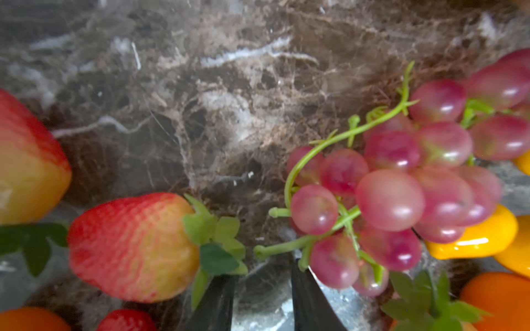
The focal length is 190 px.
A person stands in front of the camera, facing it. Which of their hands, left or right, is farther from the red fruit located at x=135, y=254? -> left
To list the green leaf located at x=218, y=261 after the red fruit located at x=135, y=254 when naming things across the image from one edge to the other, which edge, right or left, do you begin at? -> left
